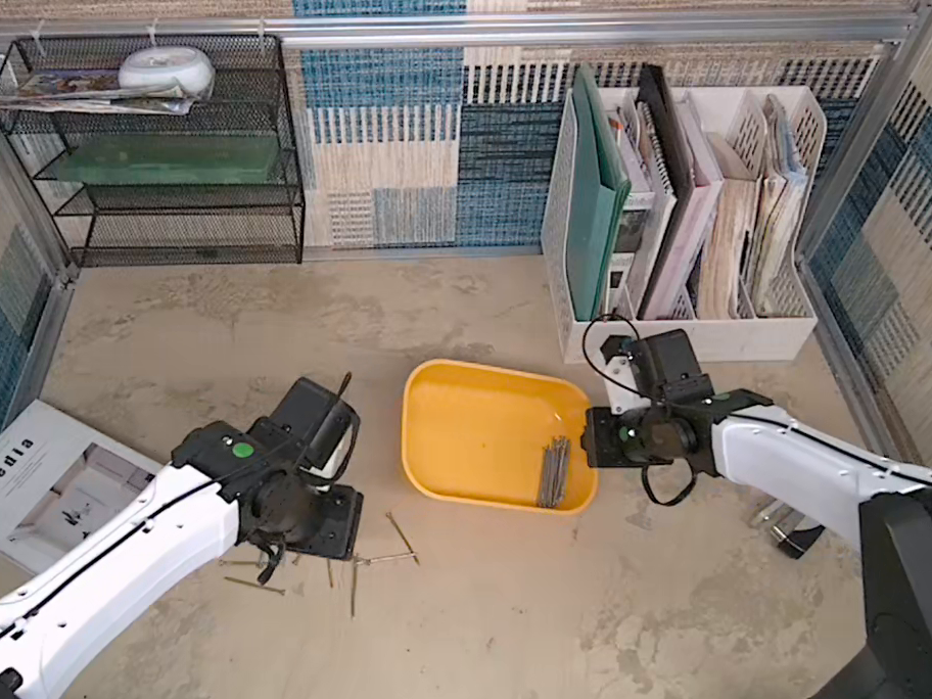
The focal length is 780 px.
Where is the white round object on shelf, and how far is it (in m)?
(189, 72), 0.897 m
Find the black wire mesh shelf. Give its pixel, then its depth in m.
(139, 149), 1.072 m
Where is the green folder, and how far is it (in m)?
(600, 182), 0.868 m
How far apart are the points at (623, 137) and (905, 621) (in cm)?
69.0
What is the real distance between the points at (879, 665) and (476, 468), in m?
0.503
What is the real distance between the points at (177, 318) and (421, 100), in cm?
47.7
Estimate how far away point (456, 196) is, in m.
1.191
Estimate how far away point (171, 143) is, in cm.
109.4
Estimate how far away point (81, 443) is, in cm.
96.9
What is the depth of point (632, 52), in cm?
101.7
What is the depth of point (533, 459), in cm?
96.9
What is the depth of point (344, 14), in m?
0.960
